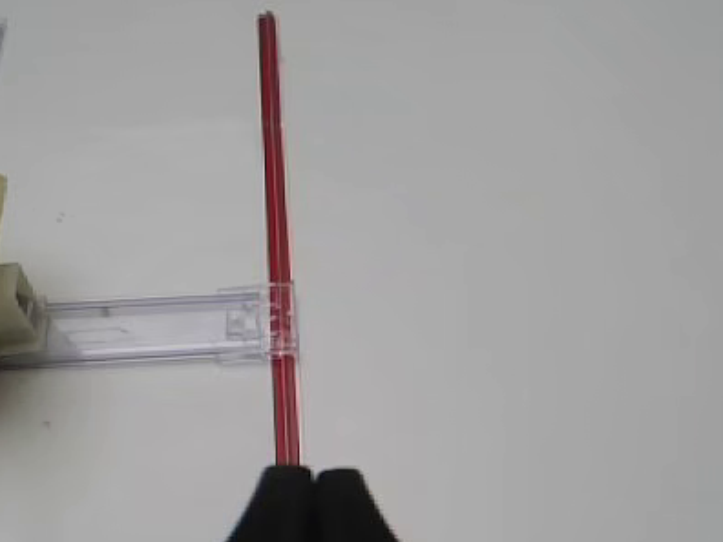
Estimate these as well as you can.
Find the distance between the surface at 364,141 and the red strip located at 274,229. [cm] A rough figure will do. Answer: 7 centimetres
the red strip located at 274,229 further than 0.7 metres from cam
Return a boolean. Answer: false
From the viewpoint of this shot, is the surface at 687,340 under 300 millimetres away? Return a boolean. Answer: false
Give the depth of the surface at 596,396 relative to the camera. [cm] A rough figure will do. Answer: 34 centimetres
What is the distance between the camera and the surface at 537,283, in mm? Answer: 376 millimetres
